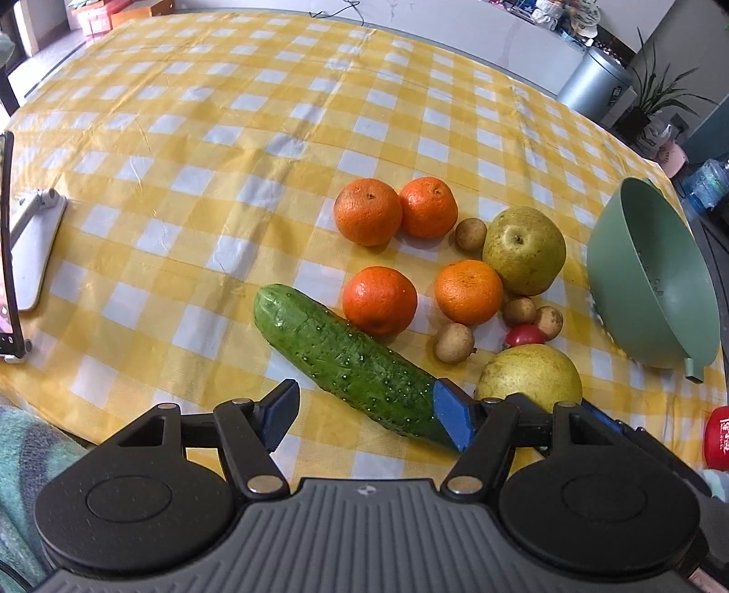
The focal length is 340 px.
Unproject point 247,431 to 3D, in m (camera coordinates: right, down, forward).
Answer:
(-0.031, 0.033, 0.082)

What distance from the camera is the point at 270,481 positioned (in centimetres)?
6.2

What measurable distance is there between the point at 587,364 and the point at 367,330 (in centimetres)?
19.7

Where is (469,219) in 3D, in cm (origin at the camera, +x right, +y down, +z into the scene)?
(7.8, -6.5, 24.3)

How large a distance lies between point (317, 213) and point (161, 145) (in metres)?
0.165

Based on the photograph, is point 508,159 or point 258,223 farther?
point 508,159

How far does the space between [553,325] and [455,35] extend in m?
1.620

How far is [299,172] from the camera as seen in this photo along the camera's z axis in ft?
0.822

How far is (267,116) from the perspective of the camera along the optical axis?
0.888 ft

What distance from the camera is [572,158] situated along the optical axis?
35.8 cm

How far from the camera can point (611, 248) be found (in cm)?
22.1

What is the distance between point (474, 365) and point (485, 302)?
48 millimetres

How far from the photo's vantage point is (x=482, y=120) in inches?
13.23

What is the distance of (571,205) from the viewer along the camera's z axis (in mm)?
315

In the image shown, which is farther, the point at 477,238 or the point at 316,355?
the point at 477,238

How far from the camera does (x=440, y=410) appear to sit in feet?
0.420

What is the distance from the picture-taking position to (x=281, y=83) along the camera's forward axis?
0.967ft

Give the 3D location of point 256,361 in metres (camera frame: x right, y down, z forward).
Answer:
(-0.065, 0.033, 0.193)

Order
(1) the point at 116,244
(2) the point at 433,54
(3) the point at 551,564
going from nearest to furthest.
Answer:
(3) the point at 551,564, (1) the point at 116,244, (2) the point at 433,54

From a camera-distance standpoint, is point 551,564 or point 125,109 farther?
point 125,109

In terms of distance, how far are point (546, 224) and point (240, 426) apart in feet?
0.691

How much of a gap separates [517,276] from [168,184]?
0.267 metres

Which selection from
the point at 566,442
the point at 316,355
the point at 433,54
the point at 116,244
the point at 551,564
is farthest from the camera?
the point at 433,54
